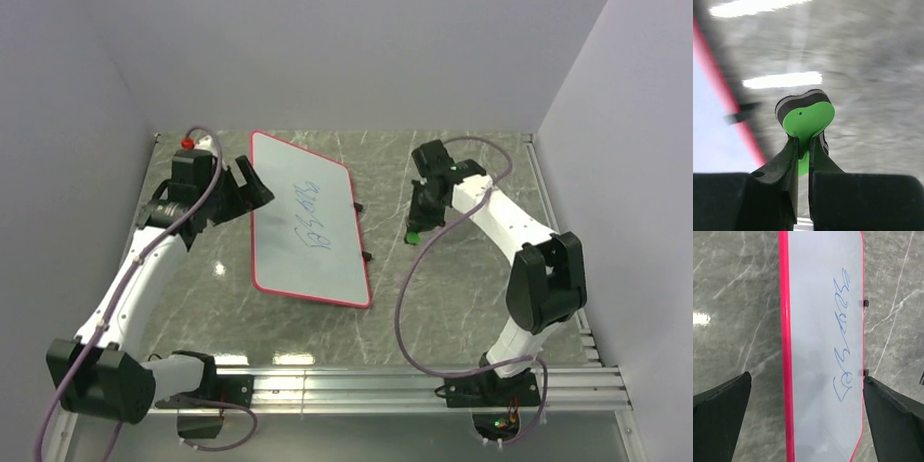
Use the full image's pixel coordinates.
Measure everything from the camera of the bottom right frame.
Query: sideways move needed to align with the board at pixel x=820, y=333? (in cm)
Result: Estimate: 1.1 centimetres right.
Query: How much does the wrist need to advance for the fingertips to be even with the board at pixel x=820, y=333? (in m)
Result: Around 0.071 metres to go.
